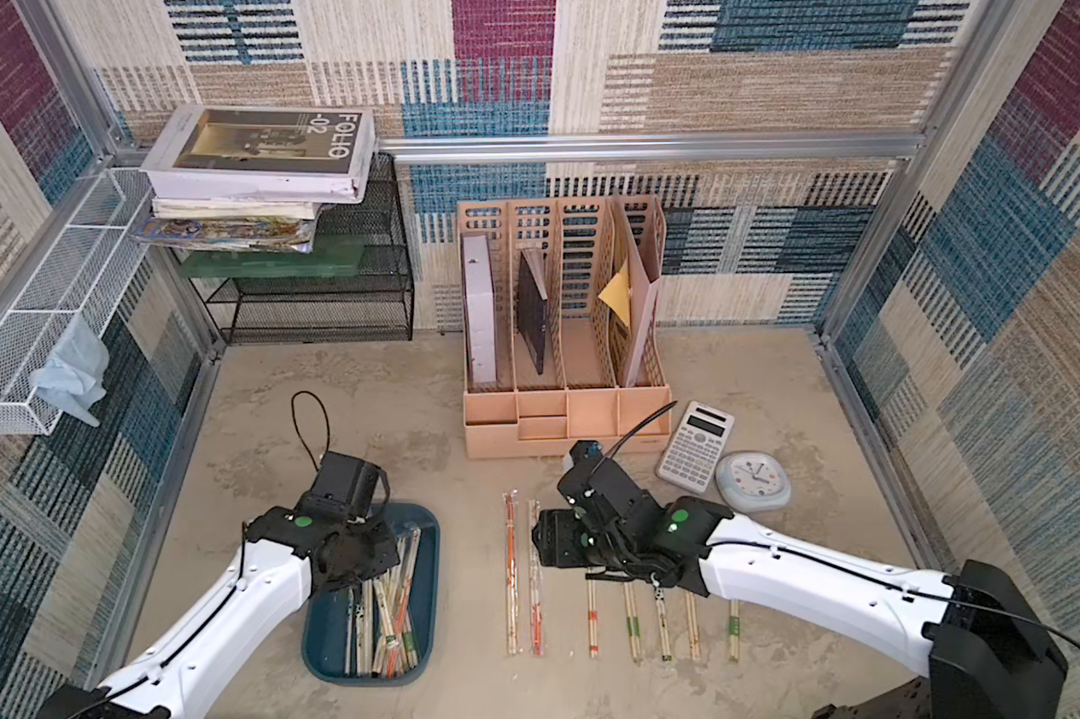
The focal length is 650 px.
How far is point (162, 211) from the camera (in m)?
0.835
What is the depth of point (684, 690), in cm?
83.3
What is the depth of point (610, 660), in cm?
85.8
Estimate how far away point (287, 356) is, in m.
1.219
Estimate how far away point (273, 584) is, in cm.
54.2
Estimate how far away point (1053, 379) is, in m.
0.773
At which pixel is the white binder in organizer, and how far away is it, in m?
(480, 287), 1.009 m
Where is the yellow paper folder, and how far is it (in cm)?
(617, 296), 91.6 cm
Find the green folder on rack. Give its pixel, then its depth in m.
(322, 260), 0.970 m
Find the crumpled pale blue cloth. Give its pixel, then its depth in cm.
(78, 358), 71.3 cm
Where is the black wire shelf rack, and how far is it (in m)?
(353, 284), 1.180 m
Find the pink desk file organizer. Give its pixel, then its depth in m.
(563, 339), 1.202 m
